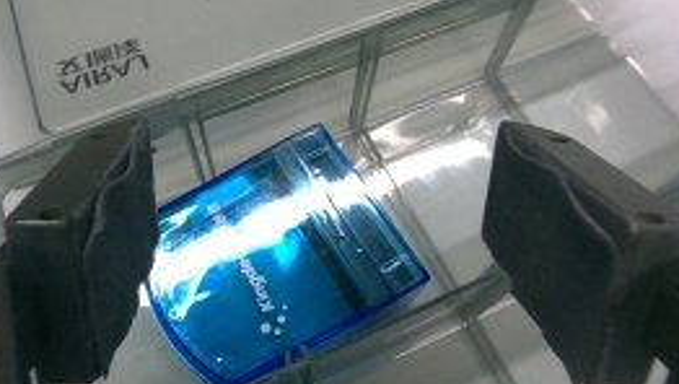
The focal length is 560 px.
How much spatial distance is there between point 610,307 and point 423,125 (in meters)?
0.11

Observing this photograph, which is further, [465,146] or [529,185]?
[465,146]

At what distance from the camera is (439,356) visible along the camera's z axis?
149 millimetres

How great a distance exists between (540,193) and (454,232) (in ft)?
0.24

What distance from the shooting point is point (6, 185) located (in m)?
0.10

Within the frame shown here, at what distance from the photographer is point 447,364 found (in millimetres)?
148

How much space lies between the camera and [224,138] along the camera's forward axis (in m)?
0.15

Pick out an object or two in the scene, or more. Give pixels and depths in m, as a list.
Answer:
- blue case (283, 255): 0.134 m
- open organizer box (563, 40): 0.198 m

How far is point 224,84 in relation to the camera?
13.2cm

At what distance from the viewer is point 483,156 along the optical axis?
0.579 feet

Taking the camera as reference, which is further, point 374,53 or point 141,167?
point 374,53

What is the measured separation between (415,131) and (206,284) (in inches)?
3.29

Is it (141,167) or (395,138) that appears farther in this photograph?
(395,138)

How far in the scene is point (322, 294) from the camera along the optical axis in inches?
5.14

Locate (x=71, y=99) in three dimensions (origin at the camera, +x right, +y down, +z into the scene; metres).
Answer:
(-0.085, -0.029, 0.170)

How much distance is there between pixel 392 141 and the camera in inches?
6.90

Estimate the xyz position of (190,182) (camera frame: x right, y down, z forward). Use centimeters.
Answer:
(-4.2, -0.3, 15.7)

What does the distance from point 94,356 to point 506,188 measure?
72mm
